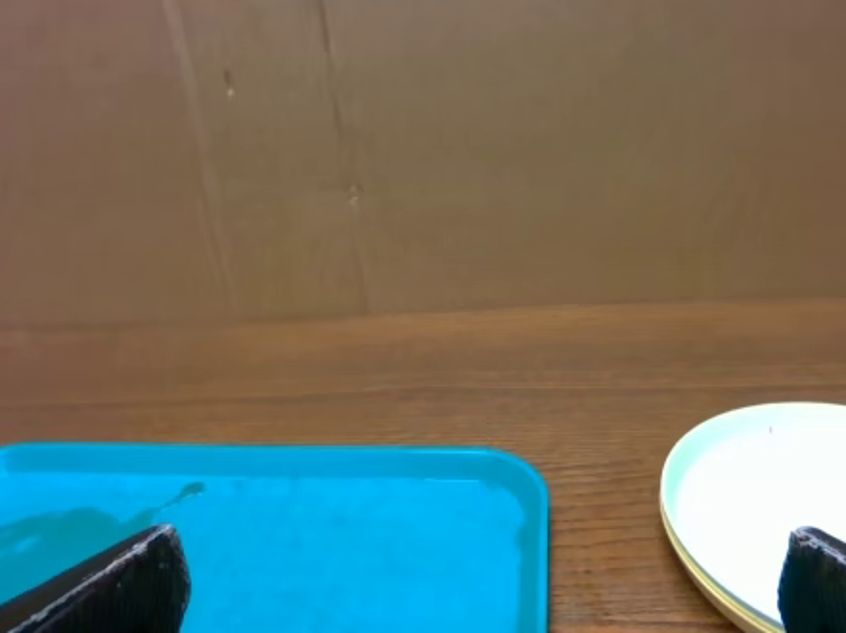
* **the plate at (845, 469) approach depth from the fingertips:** 0.23 m.
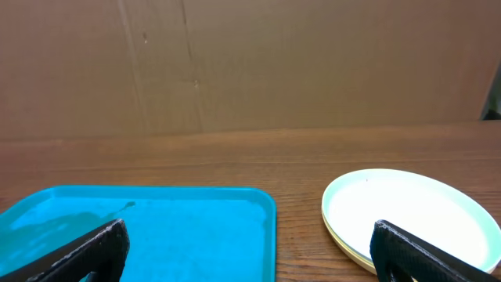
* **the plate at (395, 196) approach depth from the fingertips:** 0.23 m.
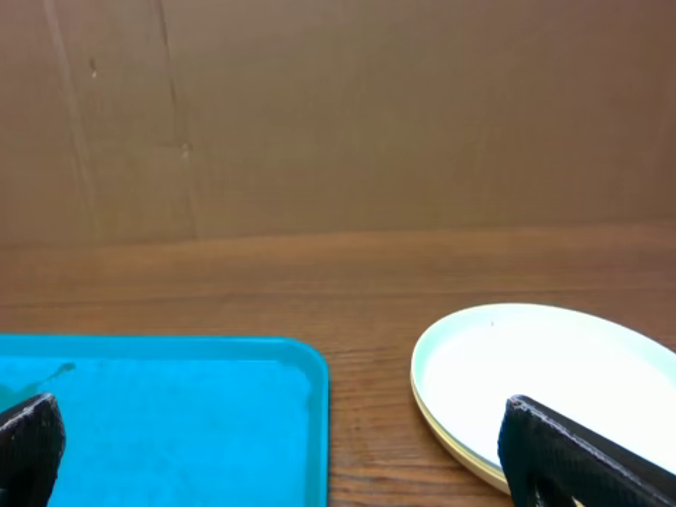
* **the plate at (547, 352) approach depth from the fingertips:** 0.23 m.
